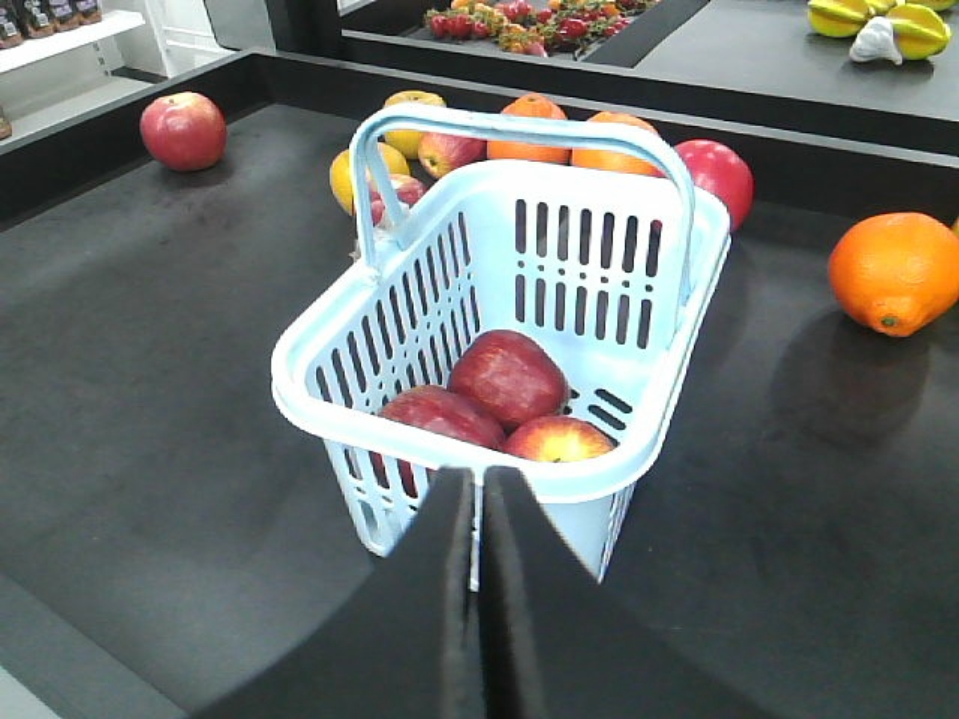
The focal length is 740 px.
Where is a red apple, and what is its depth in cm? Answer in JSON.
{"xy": [182, 126], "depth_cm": 87.2}
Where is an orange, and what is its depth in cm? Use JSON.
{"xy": [893, 265], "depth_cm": 56.0}
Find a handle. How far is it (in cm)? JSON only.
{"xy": [640, 143], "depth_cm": 33.4}
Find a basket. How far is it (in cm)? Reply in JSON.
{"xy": [597, 262], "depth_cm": 54.4}
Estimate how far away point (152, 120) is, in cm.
87.6
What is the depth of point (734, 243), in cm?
72.6
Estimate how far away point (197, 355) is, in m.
0.63
